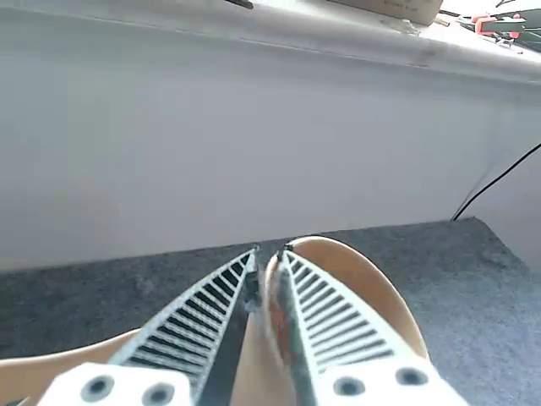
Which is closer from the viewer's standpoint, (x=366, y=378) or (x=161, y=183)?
(x=366, y=378)

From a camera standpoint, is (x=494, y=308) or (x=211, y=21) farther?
(x=494, y=308)

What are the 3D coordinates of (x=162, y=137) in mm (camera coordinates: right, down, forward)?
(-95, -57, 336)

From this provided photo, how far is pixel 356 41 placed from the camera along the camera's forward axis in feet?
1.026

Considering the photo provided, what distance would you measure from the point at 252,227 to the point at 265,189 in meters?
0.058

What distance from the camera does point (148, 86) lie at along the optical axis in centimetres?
30.3

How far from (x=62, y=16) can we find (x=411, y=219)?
1.662 feet

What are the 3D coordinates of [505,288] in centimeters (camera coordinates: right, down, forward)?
(31.5, 11.6, 51.5)

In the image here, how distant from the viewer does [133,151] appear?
33.4 cm

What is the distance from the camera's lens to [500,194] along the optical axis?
2.085 feet

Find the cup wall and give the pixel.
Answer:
(363, 283)

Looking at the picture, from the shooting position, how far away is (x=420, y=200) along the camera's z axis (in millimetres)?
563

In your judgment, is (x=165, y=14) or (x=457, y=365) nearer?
(x=165, y=14)

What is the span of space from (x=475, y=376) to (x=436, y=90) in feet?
1.005

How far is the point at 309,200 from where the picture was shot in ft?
1.526

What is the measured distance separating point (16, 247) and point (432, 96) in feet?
1.488

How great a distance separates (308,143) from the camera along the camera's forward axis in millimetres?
407

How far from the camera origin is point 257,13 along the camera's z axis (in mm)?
268
